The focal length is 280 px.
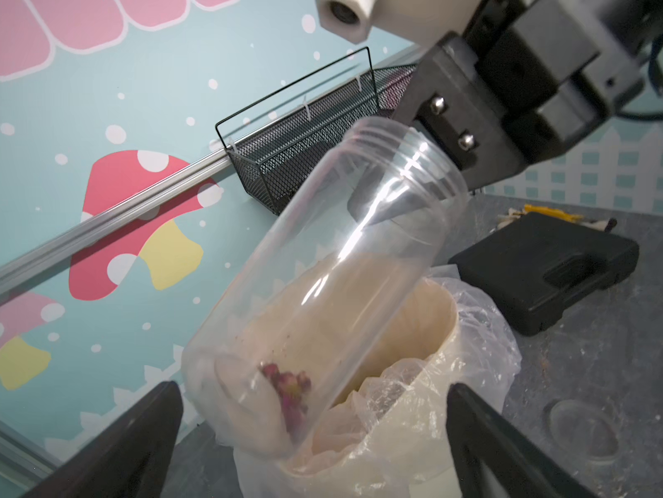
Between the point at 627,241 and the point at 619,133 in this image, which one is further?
the point at 619,133

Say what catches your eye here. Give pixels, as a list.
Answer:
- jar (321, 280)

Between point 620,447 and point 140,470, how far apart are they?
0.507 m

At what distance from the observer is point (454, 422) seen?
0.093m

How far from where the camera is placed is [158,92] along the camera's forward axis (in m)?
0.443

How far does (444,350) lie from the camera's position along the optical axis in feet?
0.739

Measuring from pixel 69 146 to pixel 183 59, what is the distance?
22.5cm

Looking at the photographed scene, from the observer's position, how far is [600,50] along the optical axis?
97 millimetres

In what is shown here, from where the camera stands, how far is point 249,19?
49.3cm

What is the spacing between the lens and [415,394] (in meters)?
0.208

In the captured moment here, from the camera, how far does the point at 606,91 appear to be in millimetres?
99

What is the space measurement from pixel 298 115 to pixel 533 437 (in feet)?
1.954

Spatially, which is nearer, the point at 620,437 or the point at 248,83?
the point at 620,437

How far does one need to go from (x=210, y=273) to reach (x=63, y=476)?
0.537 metres

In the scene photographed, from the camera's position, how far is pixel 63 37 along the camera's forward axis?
14.39 inches

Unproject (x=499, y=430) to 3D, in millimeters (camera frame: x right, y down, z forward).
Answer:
(42, 43, 75)

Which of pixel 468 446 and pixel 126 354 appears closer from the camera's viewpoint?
pixel 468 446

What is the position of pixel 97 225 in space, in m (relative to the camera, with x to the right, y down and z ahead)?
(-0.369, -0.035, 0.408)
